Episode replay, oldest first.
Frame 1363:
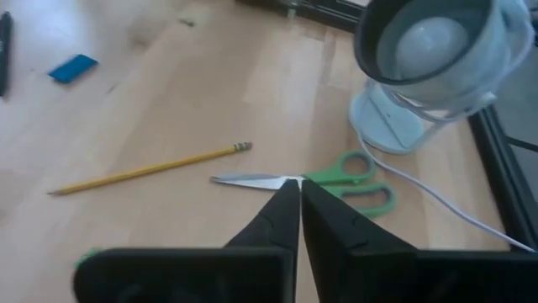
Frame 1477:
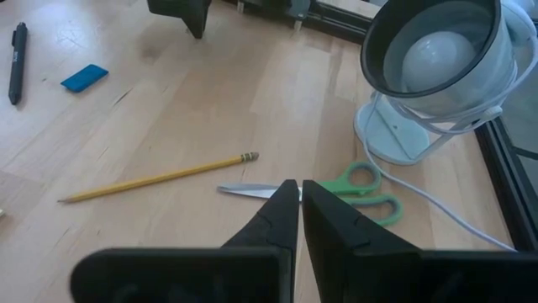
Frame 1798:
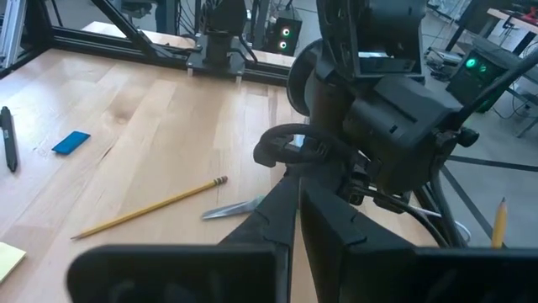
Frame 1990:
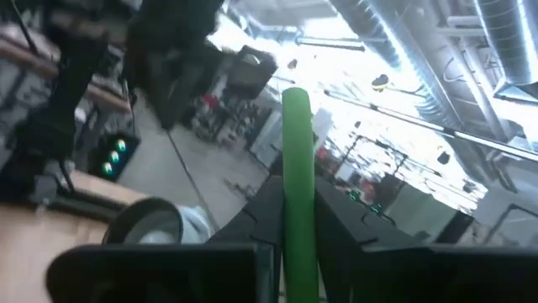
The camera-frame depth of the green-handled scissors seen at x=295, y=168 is 0.093 m.
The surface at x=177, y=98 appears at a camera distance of 0.208 m.
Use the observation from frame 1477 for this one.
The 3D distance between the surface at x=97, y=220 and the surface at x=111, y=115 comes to 0.121 m.
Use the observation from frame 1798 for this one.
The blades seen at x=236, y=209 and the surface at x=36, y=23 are 0.561 m apart.
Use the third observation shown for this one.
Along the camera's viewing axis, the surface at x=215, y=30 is 0.544 m out.
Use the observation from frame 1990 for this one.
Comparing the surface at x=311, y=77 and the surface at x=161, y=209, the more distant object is the surface at x=311, y=77.
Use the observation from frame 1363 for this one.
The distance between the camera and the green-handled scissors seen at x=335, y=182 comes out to 0.293 m.
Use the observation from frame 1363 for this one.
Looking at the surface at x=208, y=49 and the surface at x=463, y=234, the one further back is the surface at x=208, y=49.
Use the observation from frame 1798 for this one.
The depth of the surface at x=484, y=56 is 2.642 m.
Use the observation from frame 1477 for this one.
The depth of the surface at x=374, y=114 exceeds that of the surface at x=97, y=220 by 0.137 m.
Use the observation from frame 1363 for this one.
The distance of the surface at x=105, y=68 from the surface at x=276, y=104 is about 0.211 m.
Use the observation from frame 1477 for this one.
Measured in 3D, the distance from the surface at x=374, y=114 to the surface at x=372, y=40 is 0.121 m.
